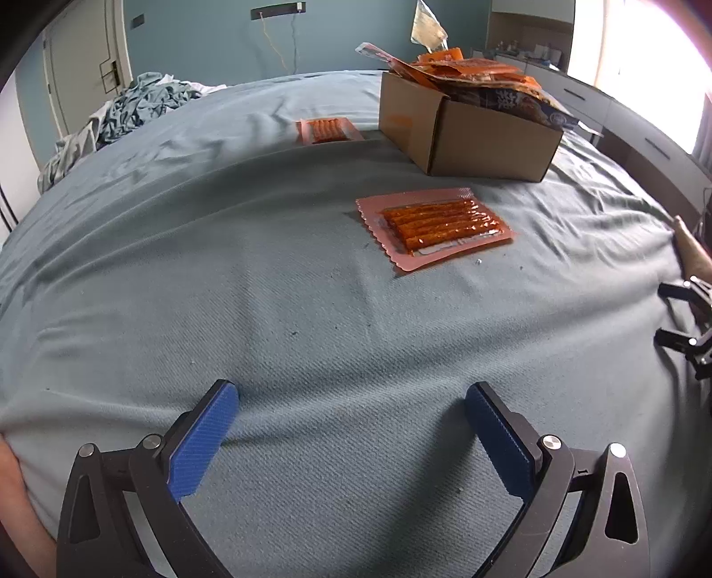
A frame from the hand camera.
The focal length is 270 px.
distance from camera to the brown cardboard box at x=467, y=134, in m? about 0.202 m
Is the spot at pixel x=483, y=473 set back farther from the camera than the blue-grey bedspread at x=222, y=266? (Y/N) N
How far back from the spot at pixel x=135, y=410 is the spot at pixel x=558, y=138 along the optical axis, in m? about 0.109 m
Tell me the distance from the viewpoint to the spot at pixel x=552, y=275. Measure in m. about 0.157 m
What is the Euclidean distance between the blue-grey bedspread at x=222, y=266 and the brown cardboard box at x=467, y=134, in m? about 0.234 m
